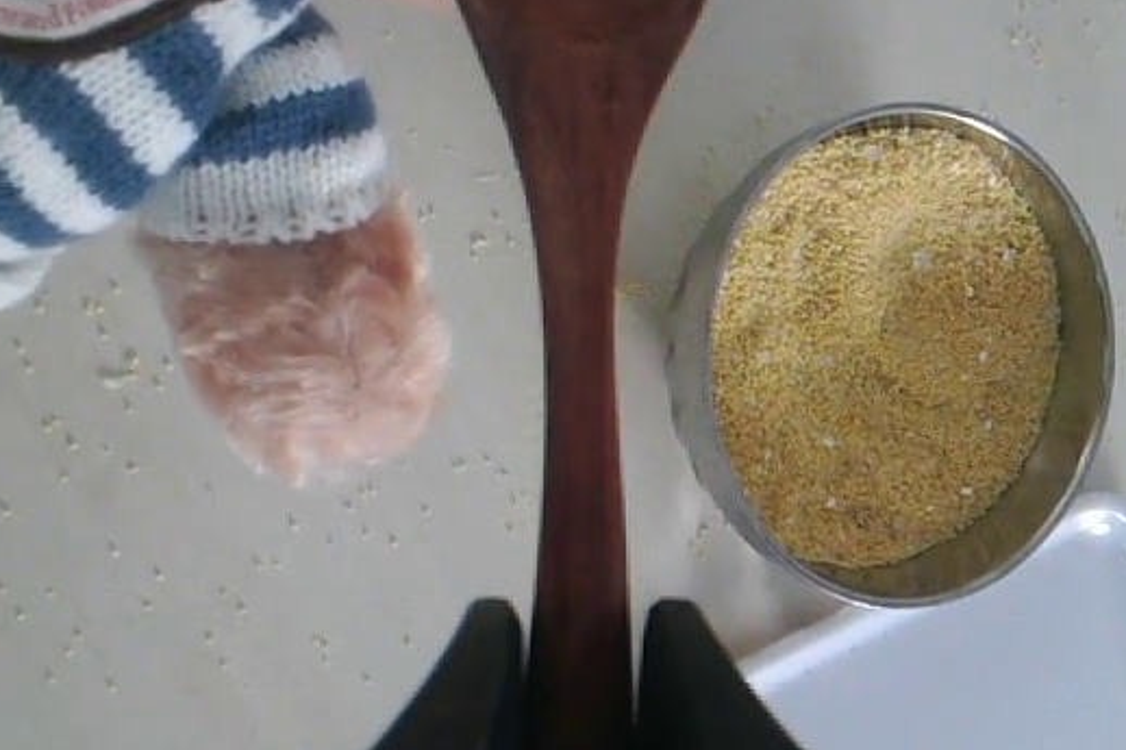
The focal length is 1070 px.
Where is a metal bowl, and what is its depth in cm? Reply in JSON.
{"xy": [994, 546], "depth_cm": 31.8}
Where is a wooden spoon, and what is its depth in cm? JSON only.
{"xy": [583, 16], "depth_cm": 12.2}
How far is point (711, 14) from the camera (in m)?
0.344
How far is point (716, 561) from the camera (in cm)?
35.3
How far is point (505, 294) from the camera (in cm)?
32.3
